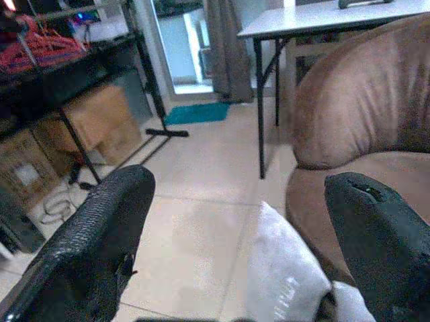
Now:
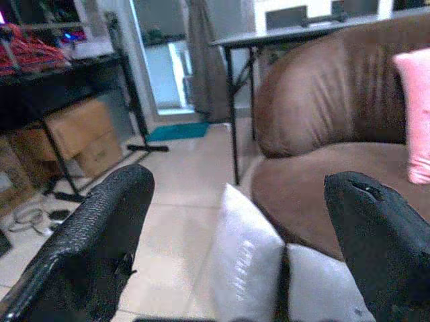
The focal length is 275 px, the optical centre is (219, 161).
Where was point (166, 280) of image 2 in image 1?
[197, 283]
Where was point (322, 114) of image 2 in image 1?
[365, 123]
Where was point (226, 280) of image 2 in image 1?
[266, 307]
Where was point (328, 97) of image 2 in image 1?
[374, 104]
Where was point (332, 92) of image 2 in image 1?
[378, 99]
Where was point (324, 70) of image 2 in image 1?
[372, 74]
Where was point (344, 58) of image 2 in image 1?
[395, 58]
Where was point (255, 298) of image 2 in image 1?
out of view
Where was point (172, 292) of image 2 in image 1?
[204, 297]
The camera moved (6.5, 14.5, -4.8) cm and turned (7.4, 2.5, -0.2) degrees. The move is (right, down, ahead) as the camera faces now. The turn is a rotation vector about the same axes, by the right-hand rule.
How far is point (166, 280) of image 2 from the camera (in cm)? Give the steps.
Match in image 1: (197, 283)
Lens distortion: small
With the camera's turn undone = (197, 283) rotated by (-7.4, -2.5, 0.2) degrees = (182, 329)
Disparity in y = 329 - 280 = 49 px
Pixels from centre = 329 - 161 = 168 px
Depth = (focal length * move down - pixels from centre * move ahead) / disparity = (275 * 14.5 - 168 * (-4.8)) / 49 = (3987.5 - (-806.4)) / 49 = 4793.9 / 49 = 97.8 cm
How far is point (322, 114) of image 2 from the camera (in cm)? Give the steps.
Match in image 1: (365, 123)
Lens distortion: small
With the camera's turn undone = (365, 123) rotated by (-7.4, -2.5, 0.2) degrees = (349, 160)
Disparity in y = 160 - 114 = 46 px
Pixels from centre = 160 - 161 = -1 px
Depth = (focal length * move down - pixels from centre * move ahead) / disparity = (275 * 14.5 - (-1) * (-4.8)) / 46 = (3987.5 - 4.8) / 46 = 3982.7 / 46 = 86.6 cm
